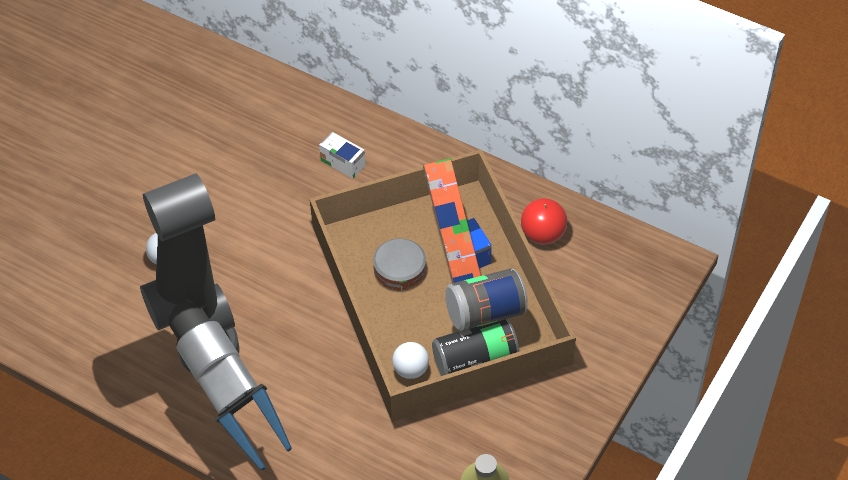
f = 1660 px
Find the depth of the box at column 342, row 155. ~9.1 feet.
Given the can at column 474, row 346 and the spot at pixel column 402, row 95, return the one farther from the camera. The spot at pixel column 402, row 95.
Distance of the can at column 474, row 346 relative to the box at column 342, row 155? ~1.5 feet.
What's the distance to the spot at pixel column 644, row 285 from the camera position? ~8.8 feet.
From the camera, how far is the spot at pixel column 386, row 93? ~9.6 feet.
